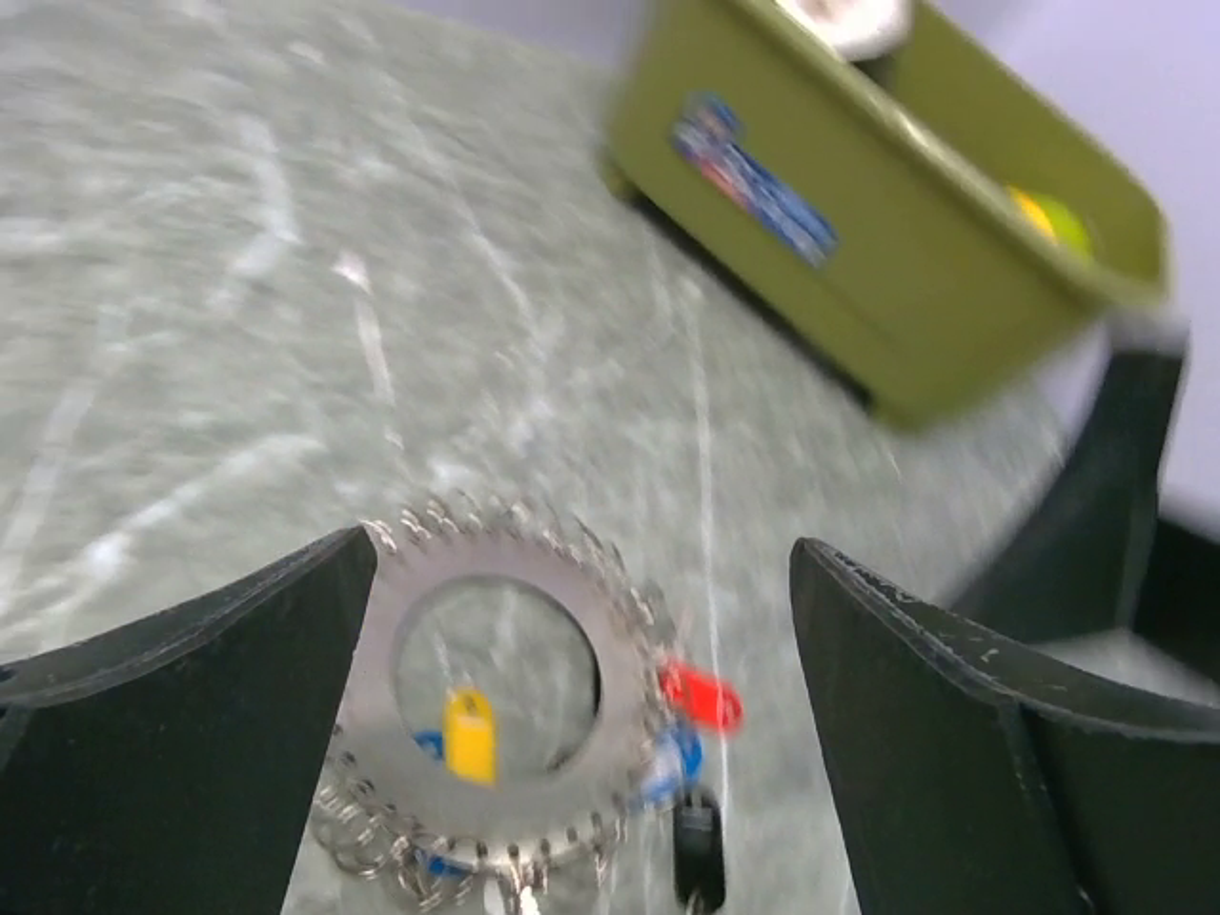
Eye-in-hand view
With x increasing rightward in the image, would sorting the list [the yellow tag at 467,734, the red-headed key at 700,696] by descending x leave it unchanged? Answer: no
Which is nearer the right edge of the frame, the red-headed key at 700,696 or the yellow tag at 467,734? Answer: the red-headed key
